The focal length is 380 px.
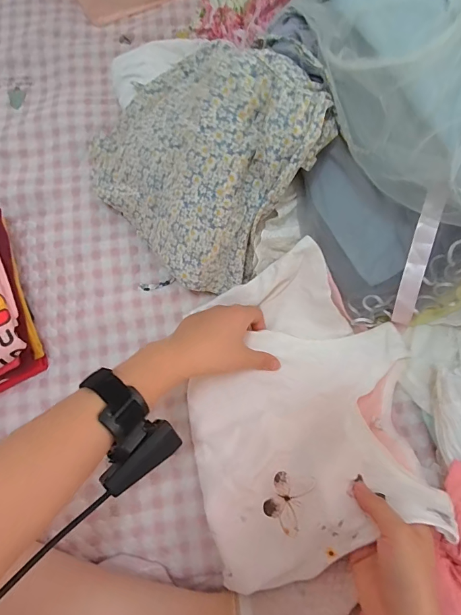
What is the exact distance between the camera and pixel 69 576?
13.38 inches

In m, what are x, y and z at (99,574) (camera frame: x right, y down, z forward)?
(-0.119, 0.244, 0.346)

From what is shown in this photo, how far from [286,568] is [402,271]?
31.2 cm

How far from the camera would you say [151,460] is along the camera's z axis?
32.1 cm

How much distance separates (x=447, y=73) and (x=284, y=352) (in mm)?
312

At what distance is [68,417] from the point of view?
271mm

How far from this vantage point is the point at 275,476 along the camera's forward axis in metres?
0.385

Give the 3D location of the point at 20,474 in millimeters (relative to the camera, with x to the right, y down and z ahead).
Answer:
(-132, 105, 238)

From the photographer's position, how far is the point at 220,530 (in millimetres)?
374

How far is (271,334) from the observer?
1.445ft

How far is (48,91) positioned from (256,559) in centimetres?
69.1

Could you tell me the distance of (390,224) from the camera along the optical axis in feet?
1.375

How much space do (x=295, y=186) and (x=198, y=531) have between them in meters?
0.398

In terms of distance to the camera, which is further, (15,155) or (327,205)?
(15,155)

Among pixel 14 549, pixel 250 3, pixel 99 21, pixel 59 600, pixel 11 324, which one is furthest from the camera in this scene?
pixel 99 21

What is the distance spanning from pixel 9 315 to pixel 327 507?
38.3 cm

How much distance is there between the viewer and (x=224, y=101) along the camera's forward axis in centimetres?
37.6

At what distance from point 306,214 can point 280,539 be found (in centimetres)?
33.5

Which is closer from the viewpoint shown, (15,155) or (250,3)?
(250,3)

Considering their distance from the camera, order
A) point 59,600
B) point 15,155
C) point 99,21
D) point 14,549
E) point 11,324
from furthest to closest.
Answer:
1. point 99,21
2. point 15,155
3. point 11,324
4. point 59,600
5. point 14,549

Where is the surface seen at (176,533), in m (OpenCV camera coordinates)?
(-0.059, 0.245, 0.412)

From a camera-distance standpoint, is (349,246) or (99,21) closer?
(349,246)

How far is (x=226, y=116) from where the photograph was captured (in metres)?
0.380
